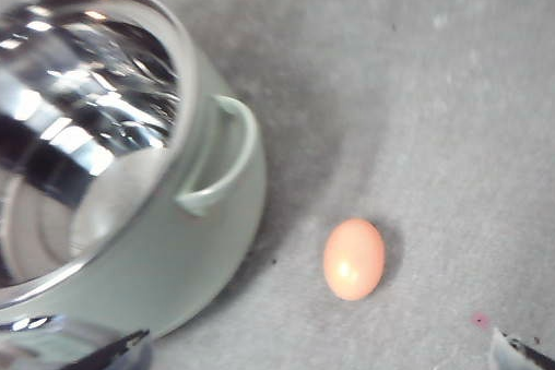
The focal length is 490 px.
The true width of the egg is 4.2 centimetres.
